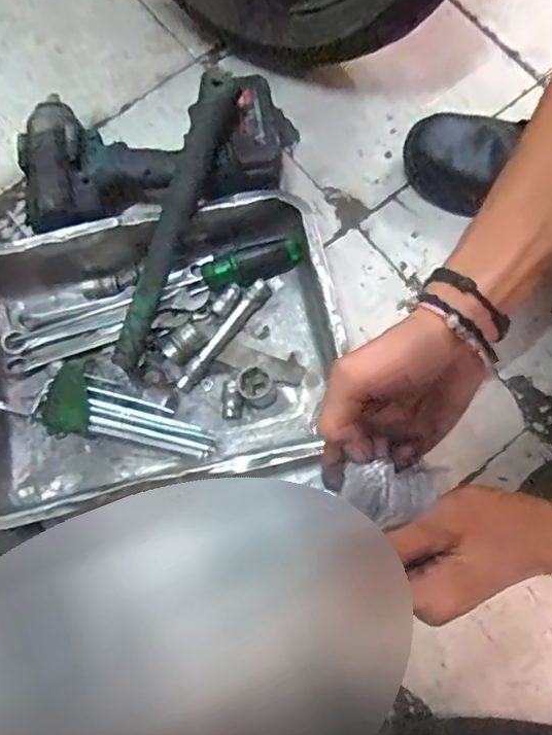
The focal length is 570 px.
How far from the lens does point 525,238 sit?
1.141 ft

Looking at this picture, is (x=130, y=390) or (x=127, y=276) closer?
(x=130, y=390)

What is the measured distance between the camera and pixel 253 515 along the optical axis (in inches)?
21.11

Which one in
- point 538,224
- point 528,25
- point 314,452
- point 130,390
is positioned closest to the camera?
point 538,224

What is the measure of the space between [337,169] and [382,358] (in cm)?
43.3

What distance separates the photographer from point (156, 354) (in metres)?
0.641

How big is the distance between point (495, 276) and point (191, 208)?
0.371 meters

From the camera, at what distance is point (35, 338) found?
649 millimetres

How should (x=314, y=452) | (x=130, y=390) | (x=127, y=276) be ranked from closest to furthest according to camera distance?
(x=314, y=452)
(x=130, y=390)
(x=127, y=276)

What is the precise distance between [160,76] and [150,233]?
23.9 centimetres

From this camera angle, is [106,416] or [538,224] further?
[106,416]

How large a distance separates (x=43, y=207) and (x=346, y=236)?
12.76 inches

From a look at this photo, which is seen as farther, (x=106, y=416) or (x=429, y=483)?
(x=106, y=416)

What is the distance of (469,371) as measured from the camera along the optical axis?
13.62 inches

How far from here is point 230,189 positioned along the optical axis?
62.5 centimetres

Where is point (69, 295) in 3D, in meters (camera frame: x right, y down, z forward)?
(-0.225, -0.077, 0.658)

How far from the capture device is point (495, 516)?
0.329 m

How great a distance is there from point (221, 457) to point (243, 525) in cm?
8.5

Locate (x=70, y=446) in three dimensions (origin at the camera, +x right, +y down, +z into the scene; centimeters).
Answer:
(-21.6, 8.5, 62.2)

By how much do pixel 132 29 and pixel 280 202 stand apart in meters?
0.329

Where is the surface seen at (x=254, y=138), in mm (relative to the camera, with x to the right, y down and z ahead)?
(-20, -240, 626)

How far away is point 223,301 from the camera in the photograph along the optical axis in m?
0.639

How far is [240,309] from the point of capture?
2.088 ft
